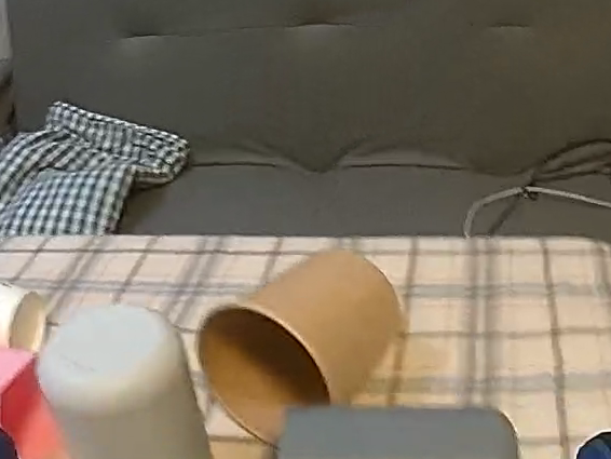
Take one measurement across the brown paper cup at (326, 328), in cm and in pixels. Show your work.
Actual size ~ 11.5 cm
Opposite edges: (214, 393), (393, 291)
Apparent size = sqrt((393 - 214)**2 + (393 - 291)**2) = 206 px
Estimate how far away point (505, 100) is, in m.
0.98
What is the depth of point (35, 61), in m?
1.11
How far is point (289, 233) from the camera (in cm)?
91.0
